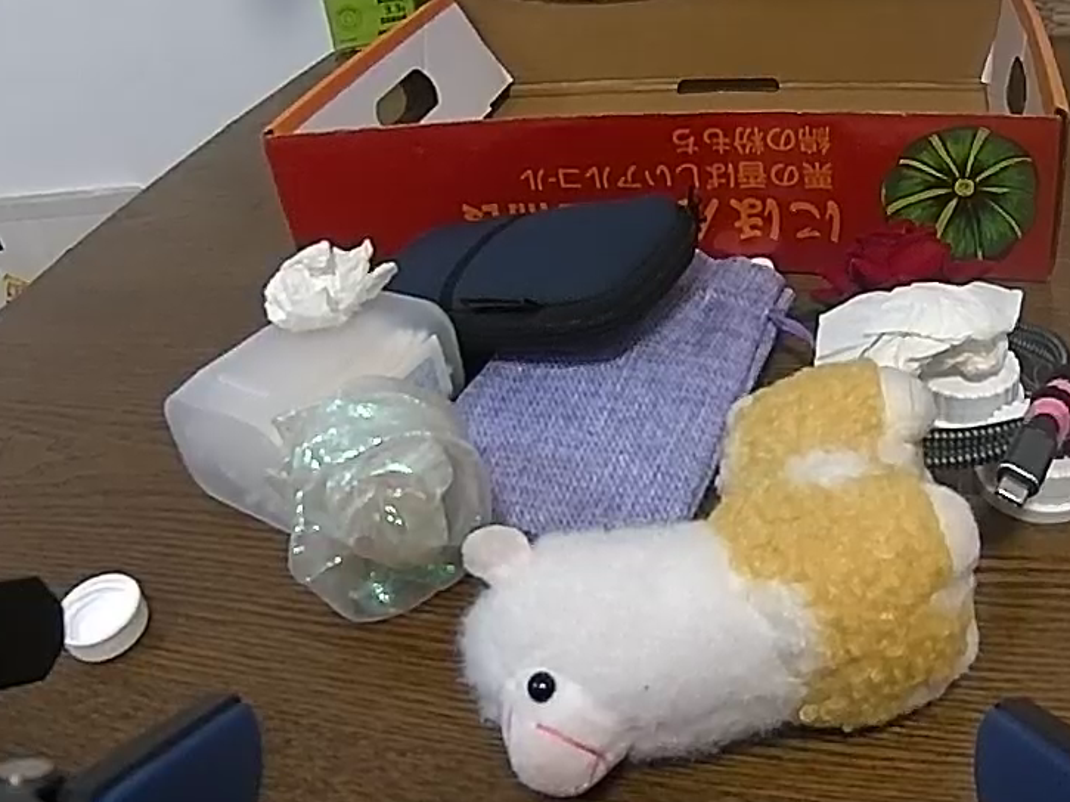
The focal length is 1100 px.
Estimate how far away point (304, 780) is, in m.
0.266
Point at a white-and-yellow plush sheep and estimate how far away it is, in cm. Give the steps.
Location: (740, 578)
Opposite edges: (480, 712), (956, 495)
Apparent span = sqrt((956 - 480)**2 + (712 - 495)**2) = 523 px
Real span ~ 11.9 cm
Distance from the camera = focal length * real span / apparent span = 1100 * 11.9 / 523 = 25.0 cm
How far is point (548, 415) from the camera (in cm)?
35.5
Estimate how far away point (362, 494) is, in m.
0.283
